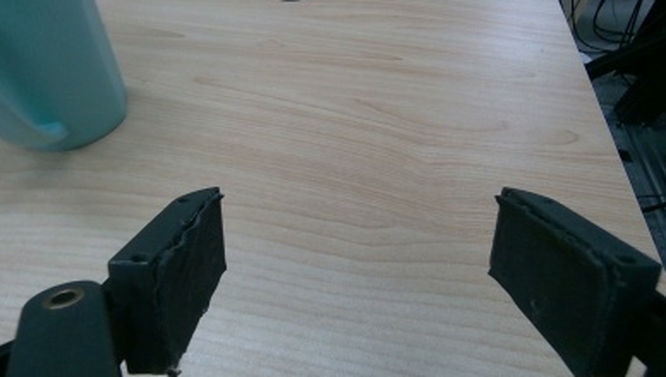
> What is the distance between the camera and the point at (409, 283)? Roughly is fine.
The camera sees the point at (409, 283) at a depth of 17 cm.
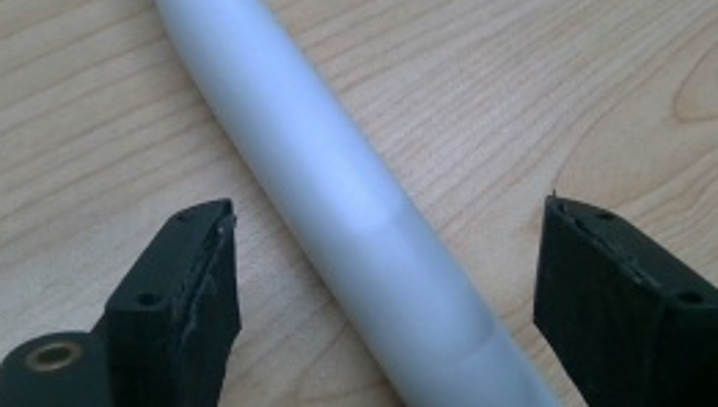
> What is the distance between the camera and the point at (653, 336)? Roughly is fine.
The camera sees the point at (653, 336) at a depth of 7 cm.
